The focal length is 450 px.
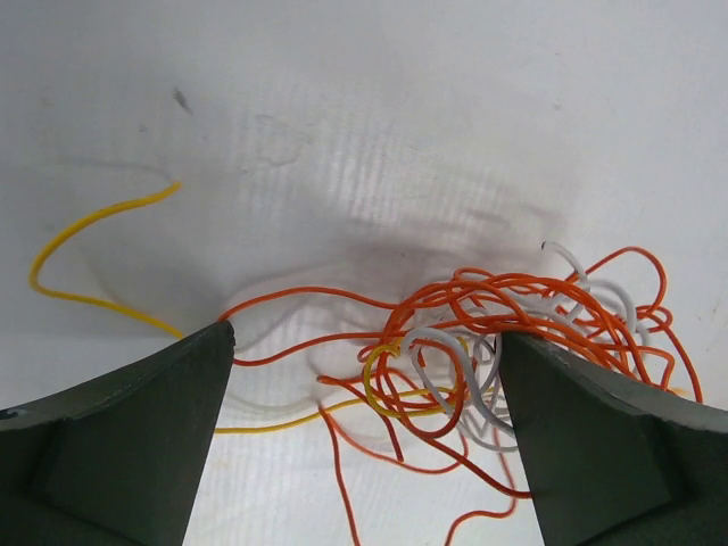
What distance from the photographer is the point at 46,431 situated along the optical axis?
0.06 m

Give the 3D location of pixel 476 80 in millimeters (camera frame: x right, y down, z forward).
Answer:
(37, -68, 150)

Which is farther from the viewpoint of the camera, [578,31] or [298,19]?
[578,31]

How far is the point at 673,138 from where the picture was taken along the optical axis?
0.20 meters

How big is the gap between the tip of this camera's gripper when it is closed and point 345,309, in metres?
0.01

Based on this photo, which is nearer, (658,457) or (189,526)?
(658,457)

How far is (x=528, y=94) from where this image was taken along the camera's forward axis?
15.9cm

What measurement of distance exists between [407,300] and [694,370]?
22.2 cm

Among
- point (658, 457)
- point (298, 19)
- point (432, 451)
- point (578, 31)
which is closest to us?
point (658, 457)

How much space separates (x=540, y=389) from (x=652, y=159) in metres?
0.14

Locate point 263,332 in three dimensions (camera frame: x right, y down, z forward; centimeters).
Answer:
(-3.6, 1.8, 15.3)

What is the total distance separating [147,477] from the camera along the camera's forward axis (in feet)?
0.30

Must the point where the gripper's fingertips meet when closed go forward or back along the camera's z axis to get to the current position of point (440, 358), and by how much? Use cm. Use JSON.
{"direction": "forward", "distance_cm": 3.6}

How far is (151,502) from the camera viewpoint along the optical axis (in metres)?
0.10

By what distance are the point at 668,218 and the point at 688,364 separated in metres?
0.10

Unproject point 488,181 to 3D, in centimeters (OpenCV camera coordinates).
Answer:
(4.5, -3.7, 16.6)

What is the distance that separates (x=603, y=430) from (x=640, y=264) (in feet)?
0.55

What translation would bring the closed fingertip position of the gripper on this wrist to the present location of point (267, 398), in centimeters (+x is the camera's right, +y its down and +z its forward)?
(-3.5, 2.6, 1.3)

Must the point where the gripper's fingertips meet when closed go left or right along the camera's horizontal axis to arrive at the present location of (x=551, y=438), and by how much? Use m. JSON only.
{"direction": "right", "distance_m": 0.045}

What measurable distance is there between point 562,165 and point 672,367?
0.15 meters

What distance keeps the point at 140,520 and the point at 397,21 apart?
0.14 metres

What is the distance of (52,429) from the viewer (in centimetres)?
6.6

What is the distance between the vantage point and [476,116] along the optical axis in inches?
6.08

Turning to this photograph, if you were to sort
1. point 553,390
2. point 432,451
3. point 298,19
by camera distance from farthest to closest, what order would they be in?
point 432,451 > point 298,19 > point 553,390

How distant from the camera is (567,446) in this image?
0.314 feet

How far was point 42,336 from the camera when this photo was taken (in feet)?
0.42

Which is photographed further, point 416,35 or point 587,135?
point 587,135
